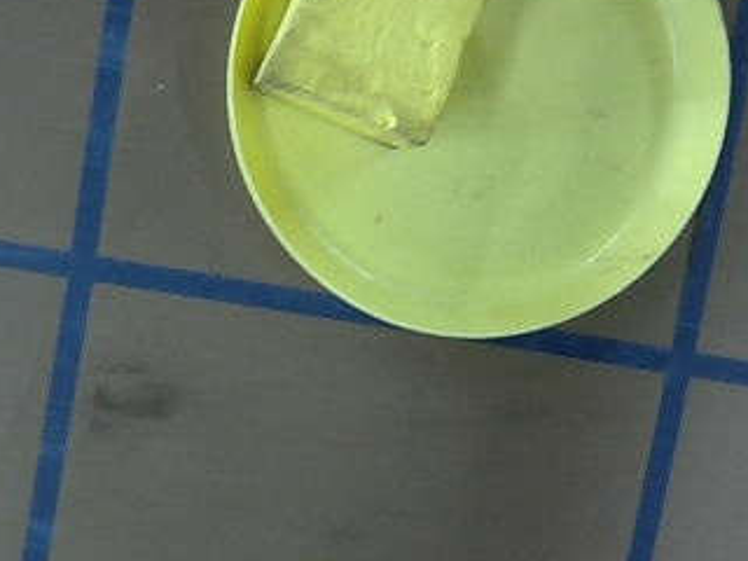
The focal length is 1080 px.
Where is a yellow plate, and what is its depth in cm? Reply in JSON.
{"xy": [569, 157], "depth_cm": 41.0}
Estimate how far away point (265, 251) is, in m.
0.412
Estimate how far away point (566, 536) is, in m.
0.431
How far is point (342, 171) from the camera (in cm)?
40.6
